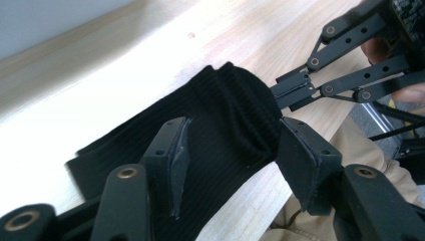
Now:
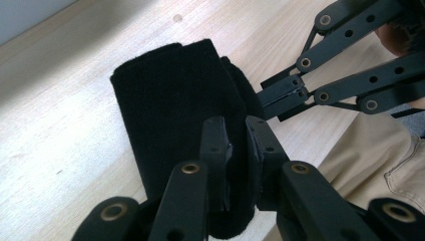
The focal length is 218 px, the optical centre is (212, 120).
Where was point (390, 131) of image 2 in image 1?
[366, 146]
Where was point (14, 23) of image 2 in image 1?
[56, 27]
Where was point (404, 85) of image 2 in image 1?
moved
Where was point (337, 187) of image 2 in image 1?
hidden
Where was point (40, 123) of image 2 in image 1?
[66, 116]
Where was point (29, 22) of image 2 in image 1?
[66, 28]
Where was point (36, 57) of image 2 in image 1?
[67, 58]
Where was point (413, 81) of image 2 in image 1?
moved
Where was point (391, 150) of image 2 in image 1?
[368, 163]
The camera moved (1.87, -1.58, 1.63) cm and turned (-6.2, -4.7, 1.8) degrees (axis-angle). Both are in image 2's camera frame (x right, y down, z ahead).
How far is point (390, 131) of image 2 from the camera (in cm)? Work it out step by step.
In image 1: (366, 146)
Lens distortion: small
With the camera's turn undone = (366, 146) rotated by (6.2, 4.7, -1.8) degrees = (394, 118)
Shift in y = 118 - 131 = -13 px
Pixels from centre = 118 - 120 = -2 px
Depth = (focal length × move down - pixels from centre × move ahead) / shift = (218 × (-1.58) - (-2) × 1.63) / (-13) = (-344.44 - (-3.26)) / (-13) = -341.18 / (-13) = 26.2 cm
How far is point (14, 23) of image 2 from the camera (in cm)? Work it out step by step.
In image 1: (56, 27)
Lens distortion: small
With the camera's turn undone = (56, 27) rotated by (6.2, 4.7, -1.8) degrees = (71, 9)
Shift in x = 71 - 14 = 57 px
Pixels from centre = 71 - 212 = -141 px
Depth = (focal length × move right - pixels from centre × move ahead) / shift = (218 × 1.87 - (-141) × 1.63) / 57 = (407.66 - (-229.83)) / 57 = 637.49 / 57 = 11.2 cm
